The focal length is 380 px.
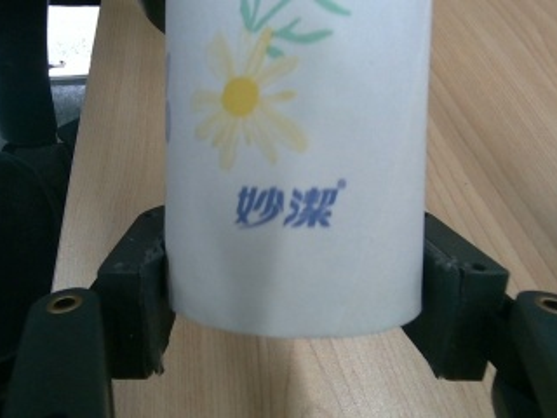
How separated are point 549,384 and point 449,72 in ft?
0.838

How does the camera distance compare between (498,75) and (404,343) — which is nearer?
(404,343)

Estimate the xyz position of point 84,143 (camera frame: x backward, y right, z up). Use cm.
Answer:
(-20.1, -10.7, 3.6)

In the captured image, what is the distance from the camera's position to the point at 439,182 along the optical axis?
0.208 metres

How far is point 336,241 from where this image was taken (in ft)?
0.202

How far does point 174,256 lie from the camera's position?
2.81 inches

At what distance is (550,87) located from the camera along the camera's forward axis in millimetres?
265

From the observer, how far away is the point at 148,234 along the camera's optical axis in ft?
0.263

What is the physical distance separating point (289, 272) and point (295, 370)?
98 mm

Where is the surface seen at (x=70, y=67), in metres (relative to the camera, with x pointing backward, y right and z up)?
(-1.139, -0.657, 0.448)

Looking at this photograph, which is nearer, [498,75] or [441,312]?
[441,312]

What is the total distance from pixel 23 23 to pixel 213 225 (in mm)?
397

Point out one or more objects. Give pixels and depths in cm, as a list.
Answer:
- printed wall (298, 164): 5.9 cm

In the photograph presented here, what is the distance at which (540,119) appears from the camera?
245 mm

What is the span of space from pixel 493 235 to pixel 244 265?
0.169 meters

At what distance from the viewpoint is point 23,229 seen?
8.96 inches

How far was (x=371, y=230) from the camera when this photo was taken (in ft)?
0.208

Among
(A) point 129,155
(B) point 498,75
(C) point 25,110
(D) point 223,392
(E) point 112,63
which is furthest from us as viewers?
(C) point 25,110
